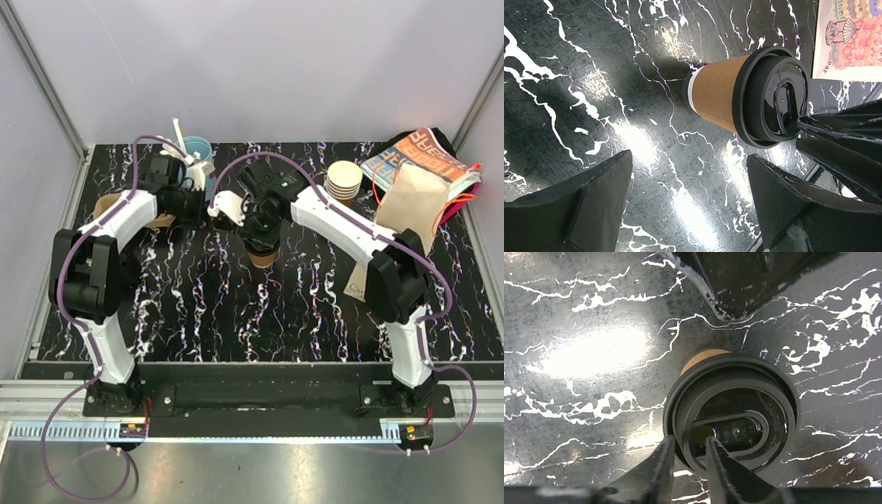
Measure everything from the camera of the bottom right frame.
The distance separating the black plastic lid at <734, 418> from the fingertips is 30 mm.
